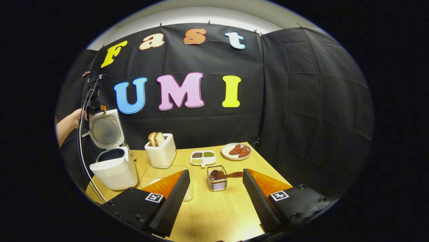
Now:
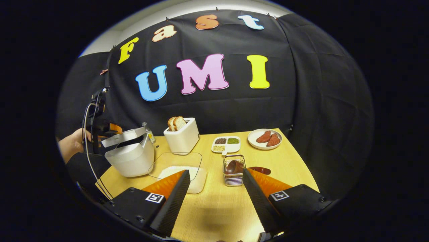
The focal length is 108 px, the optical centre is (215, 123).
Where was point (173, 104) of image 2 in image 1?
[149, 118]
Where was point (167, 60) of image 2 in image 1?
[149, 73]
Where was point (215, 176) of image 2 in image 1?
[200, 185]
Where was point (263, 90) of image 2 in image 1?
[233, 108]
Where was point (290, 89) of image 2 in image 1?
[257, 107]
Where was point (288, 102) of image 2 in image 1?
[255, 118]
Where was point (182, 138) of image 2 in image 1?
[163, 152]
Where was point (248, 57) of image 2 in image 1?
[224, 77]
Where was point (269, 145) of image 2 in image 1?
[241, 156]
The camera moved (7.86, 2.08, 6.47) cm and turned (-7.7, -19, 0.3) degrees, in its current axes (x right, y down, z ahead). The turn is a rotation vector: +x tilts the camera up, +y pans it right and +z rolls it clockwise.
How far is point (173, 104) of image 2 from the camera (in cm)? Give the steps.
Same point in image 1: (149, 118)
Lens distortion: too large to triangulate
Depth ≈ 79.7 cm
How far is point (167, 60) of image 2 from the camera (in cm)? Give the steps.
Same point in image 1: (149, 73)
Lens distortion: too large to triangulate
Depth ≈ 65.7 cm
